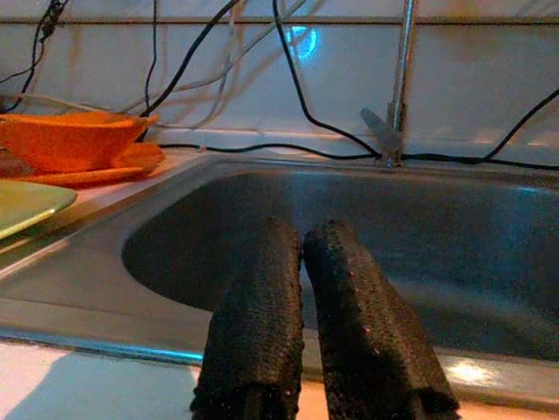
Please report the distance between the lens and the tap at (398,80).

18.6 in

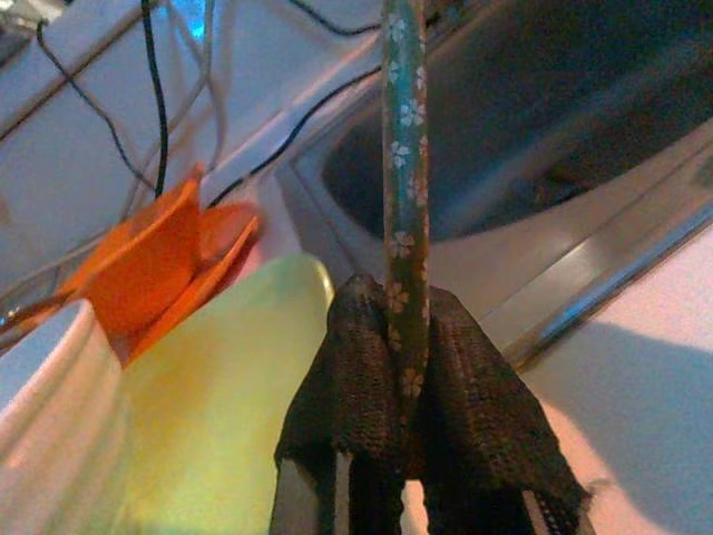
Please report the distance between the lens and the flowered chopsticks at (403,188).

2.6 in

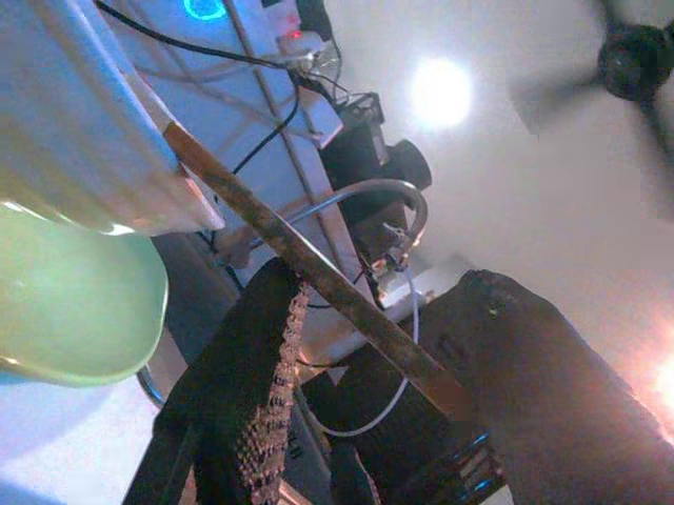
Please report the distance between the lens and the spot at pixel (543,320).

3.0 in

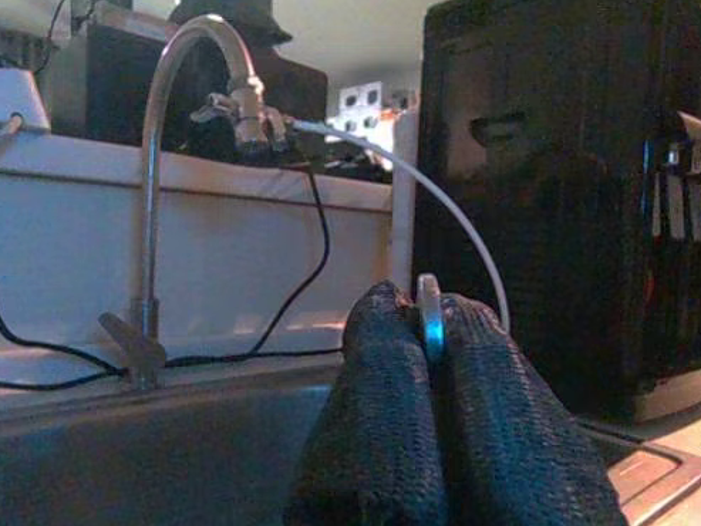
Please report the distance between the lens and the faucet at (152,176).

21.8 in

